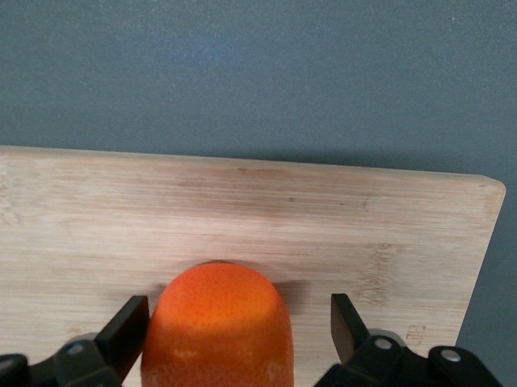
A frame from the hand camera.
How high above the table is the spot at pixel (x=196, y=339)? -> 60 millimeters
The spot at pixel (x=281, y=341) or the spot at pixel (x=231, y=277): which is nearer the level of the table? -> the spot at pixel (x=231, y=277)
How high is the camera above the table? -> 154 millimeters
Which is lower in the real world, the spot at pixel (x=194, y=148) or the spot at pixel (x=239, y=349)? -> the spot at pixel (x=194, y=148)
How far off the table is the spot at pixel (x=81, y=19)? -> 0 millimeters
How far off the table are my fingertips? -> 18 millimeters
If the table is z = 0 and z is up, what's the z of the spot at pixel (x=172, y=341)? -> 59 millimeters
